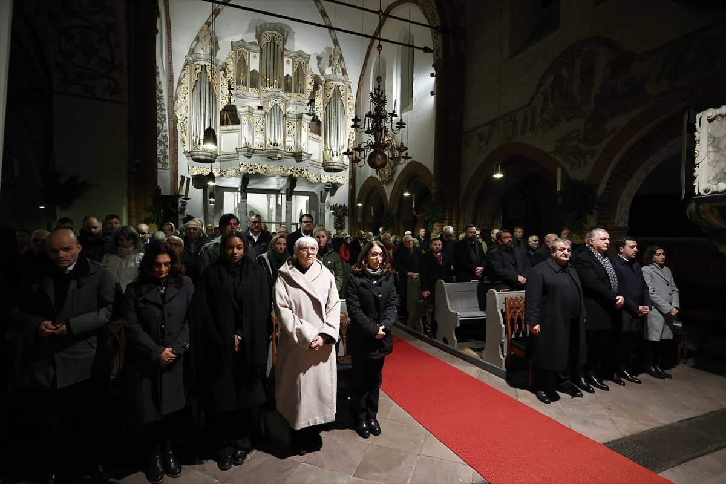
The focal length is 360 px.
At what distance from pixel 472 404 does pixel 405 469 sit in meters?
1.25

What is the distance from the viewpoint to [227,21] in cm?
1495

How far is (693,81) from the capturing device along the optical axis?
515cm

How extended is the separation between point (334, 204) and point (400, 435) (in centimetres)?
1496

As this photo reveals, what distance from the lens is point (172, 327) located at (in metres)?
2.32

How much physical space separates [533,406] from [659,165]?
674 centimetres

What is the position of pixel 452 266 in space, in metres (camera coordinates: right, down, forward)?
(1.65, 0.45, 6.61)

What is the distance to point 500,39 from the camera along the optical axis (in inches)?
360

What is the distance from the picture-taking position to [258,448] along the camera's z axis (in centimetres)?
273

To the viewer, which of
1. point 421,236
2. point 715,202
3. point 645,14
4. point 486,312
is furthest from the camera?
point 421,236

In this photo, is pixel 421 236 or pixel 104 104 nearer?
pixel 104 104

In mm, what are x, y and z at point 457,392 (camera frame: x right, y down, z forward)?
(1002, 1598, 3783)

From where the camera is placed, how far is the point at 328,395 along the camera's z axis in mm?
2639

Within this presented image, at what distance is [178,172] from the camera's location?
586 inches

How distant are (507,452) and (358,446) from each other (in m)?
1.15

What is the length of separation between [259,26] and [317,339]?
1615cm

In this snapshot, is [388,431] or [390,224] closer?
[388,431]

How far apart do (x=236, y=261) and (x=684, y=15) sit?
23.8 ft

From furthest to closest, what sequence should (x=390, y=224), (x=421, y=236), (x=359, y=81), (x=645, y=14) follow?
(x=359, y=81)
(x=390, y=224)
(x=421, y=236)
(x=645, y=14)

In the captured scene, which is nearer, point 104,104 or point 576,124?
point 104,104

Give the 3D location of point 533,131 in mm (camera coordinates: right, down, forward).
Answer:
(3823, -2479, 8023)

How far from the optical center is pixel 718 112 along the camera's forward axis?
3.01m

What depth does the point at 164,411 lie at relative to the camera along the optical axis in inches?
88.6
